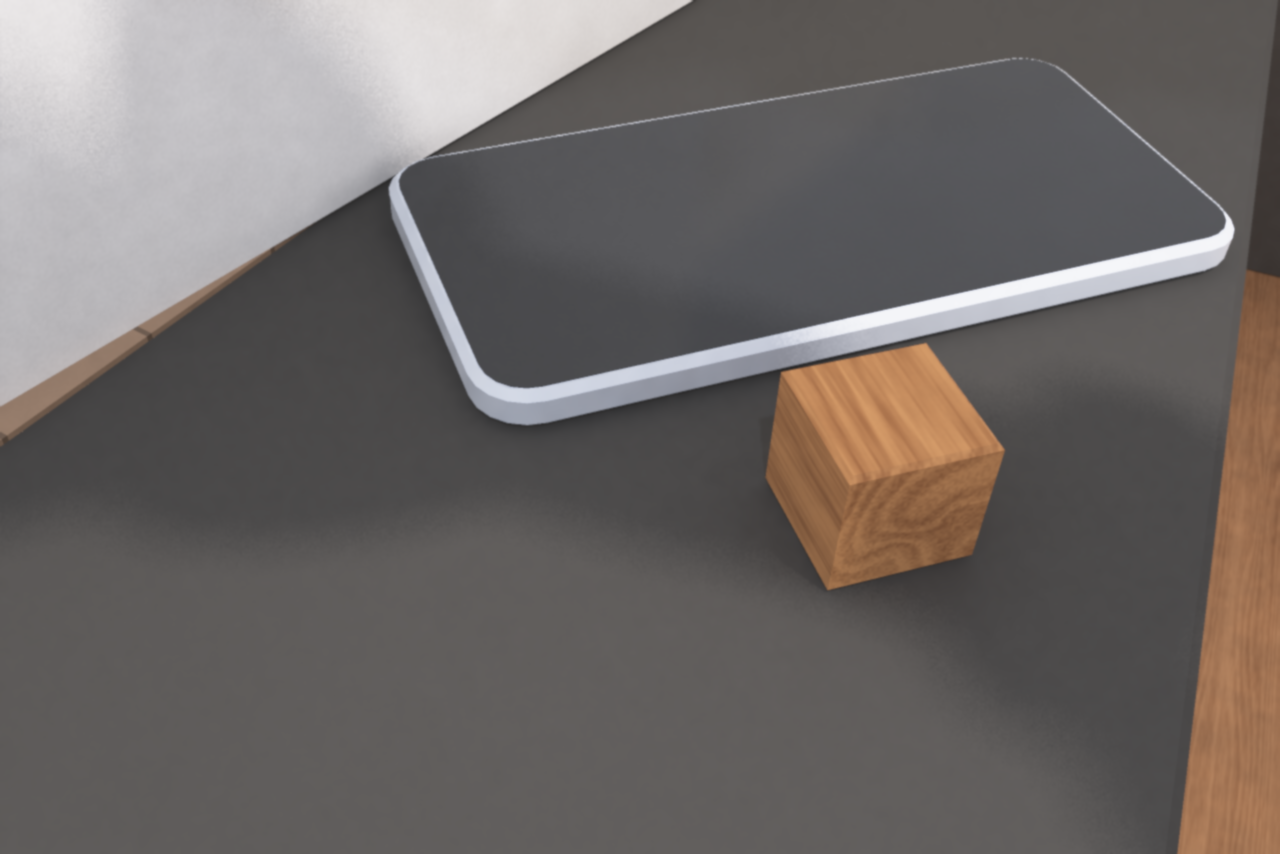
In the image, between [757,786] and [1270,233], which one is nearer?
[757,786]

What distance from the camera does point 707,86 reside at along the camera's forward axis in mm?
320

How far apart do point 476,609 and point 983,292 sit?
113 millimetres

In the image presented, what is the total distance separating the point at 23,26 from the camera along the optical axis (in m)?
0.204

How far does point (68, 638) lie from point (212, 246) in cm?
8.4

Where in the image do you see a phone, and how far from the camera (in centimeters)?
[785,233], 26.5 centimeters

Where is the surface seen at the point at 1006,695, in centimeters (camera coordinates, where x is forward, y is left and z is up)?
(19.9, -5.3, -3.9)

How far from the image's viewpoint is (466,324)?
0.793ft

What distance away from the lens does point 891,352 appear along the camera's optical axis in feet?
0.705

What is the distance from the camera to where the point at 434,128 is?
29.0 cm

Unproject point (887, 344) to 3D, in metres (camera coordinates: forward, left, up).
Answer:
(0.255, -0.046, 0.015)

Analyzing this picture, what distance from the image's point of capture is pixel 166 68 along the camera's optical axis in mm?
228

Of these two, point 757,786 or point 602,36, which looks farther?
point 602,36

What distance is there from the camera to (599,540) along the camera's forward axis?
8.57 inches

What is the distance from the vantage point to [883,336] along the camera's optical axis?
0.824ft

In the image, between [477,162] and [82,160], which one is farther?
[477,162]

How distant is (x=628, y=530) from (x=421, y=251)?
7.3cm

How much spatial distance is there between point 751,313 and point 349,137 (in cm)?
8.8
